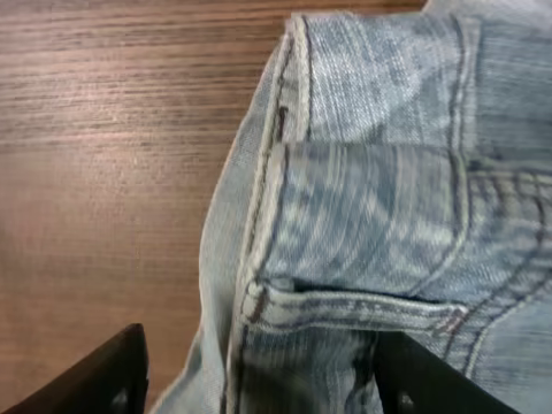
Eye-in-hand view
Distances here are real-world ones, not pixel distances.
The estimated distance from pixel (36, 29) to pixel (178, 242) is 9.2 centimetres.
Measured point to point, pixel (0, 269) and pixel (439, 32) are 18.1 centimetres apart.
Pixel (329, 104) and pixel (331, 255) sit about 3.9 centimetres from each other.
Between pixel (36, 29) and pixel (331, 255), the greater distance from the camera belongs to pixel (36, 29).
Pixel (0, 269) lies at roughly 15.1 centimetres from the camera.
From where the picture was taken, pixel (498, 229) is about 9.4 centimetres away.
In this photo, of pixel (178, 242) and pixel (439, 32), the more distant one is pixel (178, 242).
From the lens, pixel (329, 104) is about 9.6 centimetres away.
